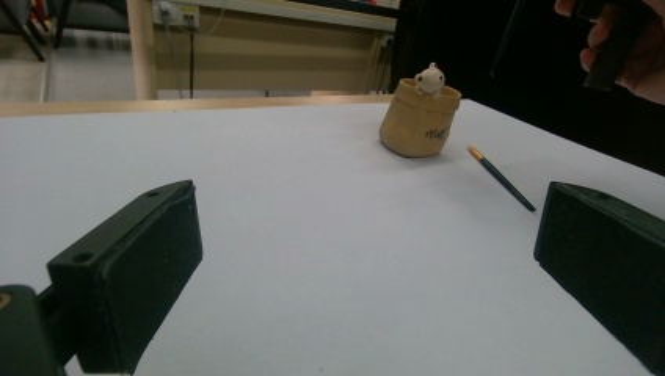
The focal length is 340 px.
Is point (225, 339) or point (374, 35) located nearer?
point (225, 339)

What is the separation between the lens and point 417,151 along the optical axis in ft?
1.30

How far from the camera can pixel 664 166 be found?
72.8cm

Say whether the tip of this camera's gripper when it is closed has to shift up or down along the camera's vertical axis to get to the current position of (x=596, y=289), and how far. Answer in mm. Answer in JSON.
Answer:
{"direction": "down", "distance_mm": 21}

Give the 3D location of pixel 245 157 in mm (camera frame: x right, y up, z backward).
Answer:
(-85, 30, -333)

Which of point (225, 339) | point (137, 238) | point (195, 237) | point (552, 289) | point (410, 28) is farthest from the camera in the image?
point (410, 28)

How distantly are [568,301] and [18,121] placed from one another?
479 millimetres

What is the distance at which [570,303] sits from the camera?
0.24 metres

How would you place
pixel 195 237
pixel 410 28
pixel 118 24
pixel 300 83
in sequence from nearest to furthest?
1. pixel 195 237
2. pixel 410 28
3. pixel 300 83
4. pixel 118 24

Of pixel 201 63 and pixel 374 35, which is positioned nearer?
pixel 201 63

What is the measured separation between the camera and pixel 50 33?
3.02 metres

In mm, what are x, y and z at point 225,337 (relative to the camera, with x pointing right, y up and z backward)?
(-55, -76, -172)

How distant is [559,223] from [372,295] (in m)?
0.14

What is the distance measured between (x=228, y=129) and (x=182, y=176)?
0.366 feet

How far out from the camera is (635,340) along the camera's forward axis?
0.225 ft

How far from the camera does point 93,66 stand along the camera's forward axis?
259.2 centimetres

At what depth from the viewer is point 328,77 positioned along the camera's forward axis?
1.87 m

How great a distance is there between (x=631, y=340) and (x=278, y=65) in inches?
69.94

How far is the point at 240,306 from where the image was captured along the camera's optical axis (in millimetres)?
189

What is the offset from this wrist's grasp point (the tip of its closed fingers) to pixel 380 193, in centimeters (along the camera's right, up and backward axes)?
(3.5, -0.3, -20.9)

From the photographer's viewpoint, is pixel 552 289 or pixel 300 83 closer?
pixel 552 289

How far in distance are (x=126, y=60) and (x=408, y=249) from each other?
334.5 cm

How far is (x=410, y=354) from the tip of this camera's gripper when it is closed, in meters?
0.12

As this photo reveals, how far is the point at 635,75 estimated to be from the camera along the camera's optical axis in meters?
0.32

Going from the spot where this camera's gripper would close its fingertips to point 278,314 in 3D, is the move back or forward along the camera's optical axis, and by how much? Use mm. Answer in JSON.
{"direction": "forward", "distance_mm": 78}

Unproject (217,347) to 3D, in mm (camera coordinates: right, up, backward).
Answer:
(-57, -78, -167)

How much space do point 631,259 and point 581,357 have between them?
0.18 metres
